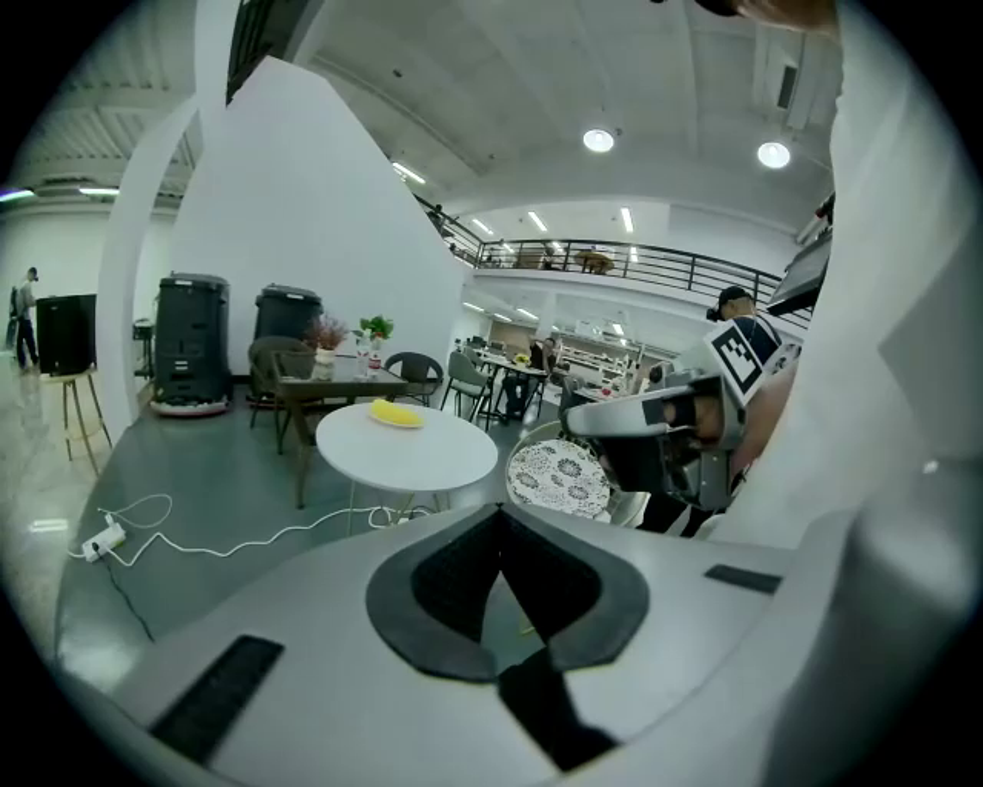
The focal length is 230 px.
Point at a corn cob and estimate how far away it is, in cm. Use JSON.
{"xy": [397, 414], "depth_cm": 67.6}
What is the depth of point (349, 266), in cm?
223.5
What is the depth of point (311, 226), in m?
1.739
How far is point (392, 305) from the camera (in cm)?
285.4
